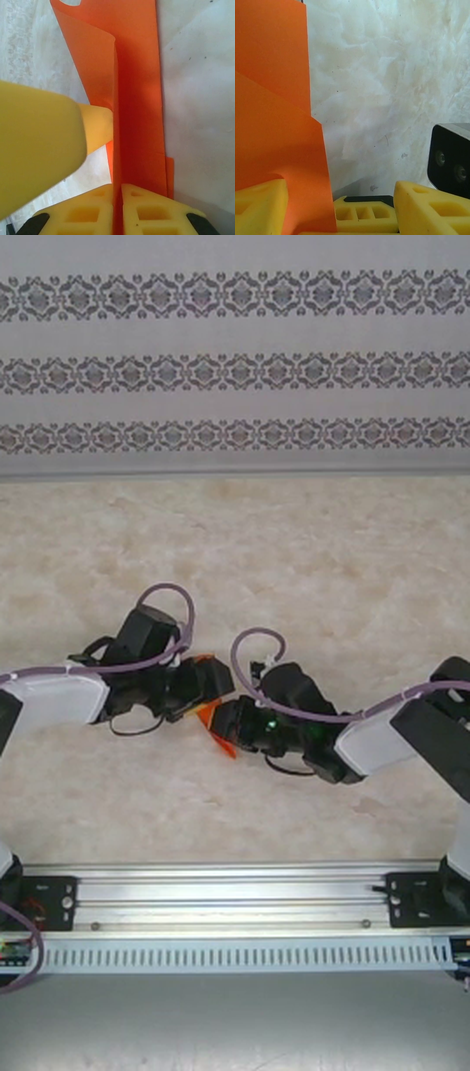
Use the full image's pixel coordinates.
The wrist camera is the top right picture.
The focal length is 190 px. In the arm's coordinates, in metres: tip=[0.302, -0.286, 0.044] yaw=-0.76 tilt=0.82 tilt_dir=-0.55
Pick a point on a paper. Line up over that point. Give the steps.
Paper: pixel (245, 122)
Spot straight below the gripper: (329, 182)
Gap right in the image ≈ -0.031 m
Gap up in the image ≈ 0.035 m
Image right, in the arm's axes = (cos(yaw), sin(yaw)) = (cos(-0.76), sin(-0.76)) = (0.725, -0.689)
Image up, in the arm's axes = (-sin(yaw), cos(yaw)) = (0.689, 0.725)
Move = gap right × image right + gap up × image up = -0.031 × (0.725, -0.689) + 0.035 × (0.689, 0.725) = (0.002, 0.047) m
Goal = tip + move = (0.302, -0.286) + (0.002, 0.047) = (0.304, -0.239) m
Distance to move = √(0.002² + 0.047²) = 0.047 m
Lined up before the move (within 0.02 m)? 0.047 ≥ 0.02, so no
